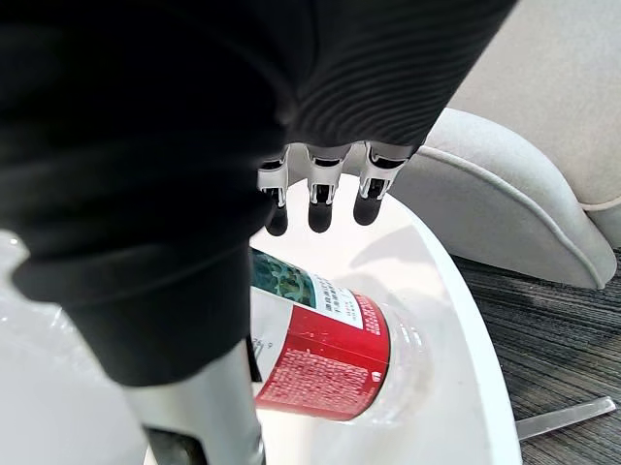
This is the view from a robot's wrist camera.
| point (583, 408) distance to camera | 45.0 centimetres. |
| more distant of point (488, 421) / point (585, 114) | Point (585, 114). |
| the bottle at pixel (322, 357) depth | 11.1 centimetres. |
